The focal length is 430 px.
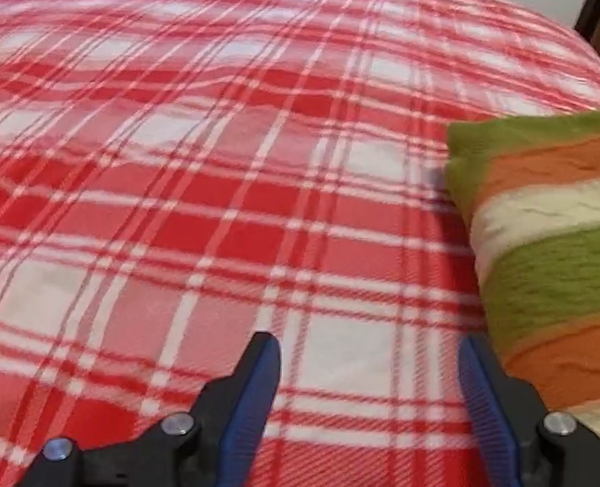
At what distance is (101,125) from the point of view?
29.9 cm

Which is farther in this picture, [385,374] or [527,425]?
[385,374]

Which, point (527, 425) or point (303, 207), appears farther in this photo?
point (303, 207)

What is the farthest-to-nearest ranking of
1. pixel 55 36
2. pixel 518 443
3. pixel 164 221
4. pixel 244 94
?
pixel 55 36 → pixel 244 94 → pixel 164 221 → pixel 518 443

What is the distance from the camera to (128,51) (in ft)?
1.323

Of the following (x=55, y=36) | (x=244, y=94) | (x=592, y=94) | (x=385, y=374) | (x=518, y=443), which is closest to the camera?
(x=518, y=443)

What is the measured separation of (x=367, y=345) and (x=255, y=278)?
66 millimetres

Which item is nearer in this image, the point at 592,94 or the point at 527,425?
the point at 527,425

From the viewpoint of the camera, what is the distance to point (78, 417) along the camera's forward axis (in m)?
0.151

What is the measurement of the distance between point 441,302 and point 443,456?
86 mm

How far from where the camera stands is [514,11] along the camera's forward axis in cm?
87.7

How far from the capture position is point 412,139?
12.97 inches

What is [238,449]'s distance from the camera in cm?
8.4

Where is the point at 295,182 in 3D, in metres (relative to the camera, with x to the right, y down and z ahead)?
(-0.003, -0.039, 0.272)

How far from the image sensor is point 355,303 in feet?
0.686

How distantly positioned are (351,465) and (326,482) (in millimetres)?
12

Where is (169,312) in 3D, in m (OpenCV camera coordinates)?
(-0.063, 0.033, 0.194)

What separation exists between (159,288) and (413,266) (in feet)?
0.450

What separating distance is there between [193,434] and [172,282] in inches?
5.31

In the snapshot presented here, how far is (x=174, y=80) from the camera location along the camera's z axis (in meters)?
0.359

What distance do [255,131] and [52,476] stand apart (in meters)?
0.280

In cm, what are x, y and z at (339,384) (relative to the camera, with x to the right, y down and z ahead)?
(1.6, 6.1, 17.6)

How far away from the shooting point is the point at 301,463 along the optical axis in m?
0.149
